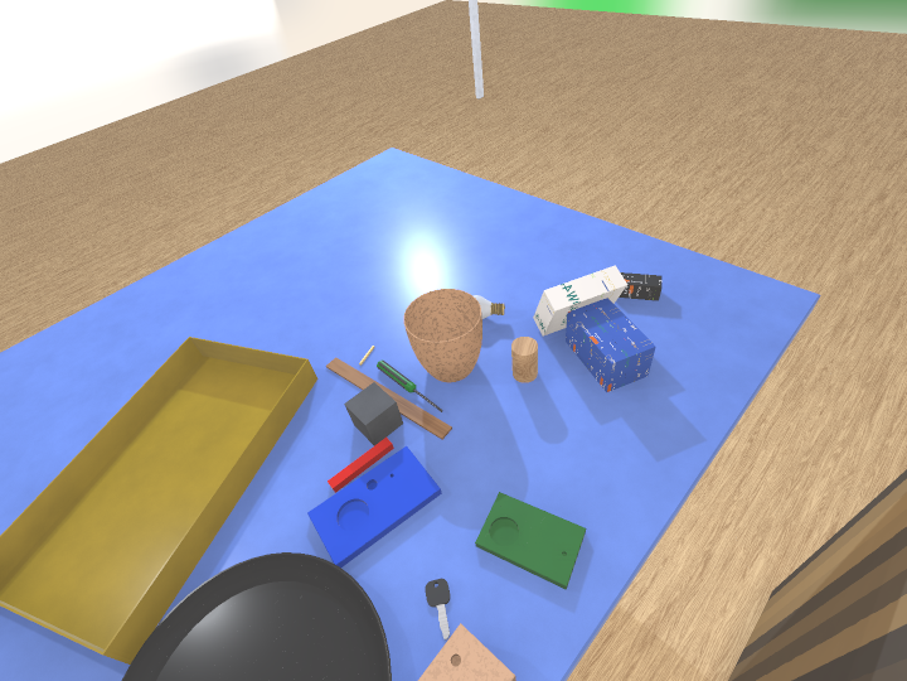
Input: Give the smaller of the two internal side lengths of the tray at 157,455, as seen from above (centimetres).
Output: 18.3
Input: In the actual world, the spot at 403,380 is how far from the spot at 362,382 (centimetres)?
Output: 5.6
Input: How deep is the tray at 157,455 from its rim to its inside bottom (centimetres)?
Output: 3.6
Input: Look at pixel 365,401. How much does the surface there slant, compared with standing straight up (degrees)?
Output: 90
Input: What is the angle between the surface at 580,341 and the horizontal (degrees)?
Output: 90
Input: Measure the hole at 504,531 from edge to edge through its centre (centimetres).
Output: 2.7
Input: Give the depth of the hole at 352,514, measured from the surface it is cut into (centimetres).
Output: 0.5
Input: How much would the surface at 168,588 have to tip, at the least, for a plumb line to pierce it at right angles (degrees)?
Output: 90
